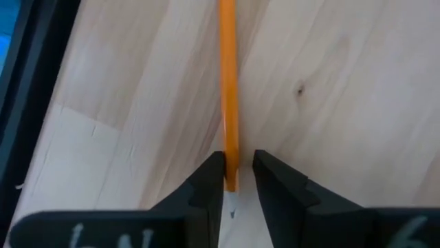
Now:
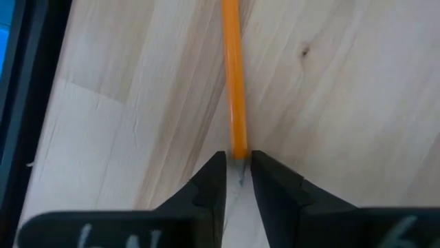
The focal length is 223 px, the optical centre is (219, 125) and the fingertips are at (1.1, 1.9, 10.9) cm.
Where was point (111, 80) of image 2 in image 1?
[107, 108]
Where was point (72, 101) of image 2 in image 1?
[68, 126]
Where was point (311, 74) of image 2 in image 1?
[308, 109]
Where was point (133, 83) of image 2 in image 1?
[131, 111]
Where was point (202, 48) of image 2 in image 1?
[200, 81]
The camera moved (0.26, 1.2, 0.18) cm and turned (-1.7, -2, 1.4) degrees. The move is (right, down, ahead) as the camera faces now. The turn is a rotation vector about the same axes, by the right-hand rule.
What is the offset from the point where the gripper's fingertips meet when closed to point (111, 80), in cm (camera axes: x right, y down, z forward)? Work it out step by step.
Same point in image 1: (107, 108)
Lens distortion: small
Without the rotation = (107, 108) rotated by (1.7, 2, -1.4) degrees = (116, 104)
Shift in y = 104 - 80 = 24 px
Pixels from centre = 104 - 125 = -21 px
Depth = (focal length · move down - pixels from centre · move ahead) / shift = (223 · 1.2 - (-21) · 0.18) / 24 = (267.6 - (-3.78)) / 24 = 271.38 / 24 = 11.3 cm
Right of the camera = (x - centre x) · depth / focal length = (111 - 219) · 11.3 / 223 = -5.5 cm
Down from the camera = (y - centre y) · depth / focal length = (80 - 125) · 11.3 / 223 = -2.3 cm
From the fingertips = (right, down, depth) - fingertips = (-5.5, -2.3, 11.3) - (1.1, 1.9, 10.9) = (-6.6, -4.2, 0.4) cm
Between the fingers? no
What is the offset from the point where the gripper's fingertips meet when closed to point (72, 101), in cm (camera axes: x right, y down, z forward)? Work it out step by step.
Same point in image 1: (68, 126)
Lens distortion: small
Without the rotation = (68, 126) rotated by (1.7, 2, -1.4) degrees = (79, 123)
Shift in y = 123 - 101 = 22 px
Pixels from centre = 123 - 125 = -2 px
Depth = (focal length · move down - pixels from centre · move ahead) / shift = (223 · 1.2 - (-2) · 0.18) / 22 = (267.6 - (-0.36)) / 22 = 267.96 / 22 = 12.2 cm
Right of the camera = (x - centre x) · depth / focal length = (72 - 219) · 12.2 / 223 = -8.0 cm
Down from the camera = (y - centre y) · depth / focal length = (101 - 125) · 12.2 / 223 = -1.3 cm
From the fingertips = (right, down, depth) - fingertips = (-8.0, -1.3, 12.2) - (1.1, 1.9, 10.9) = (-9.1, -3.2, 1.3) cm
Between the fingers? no
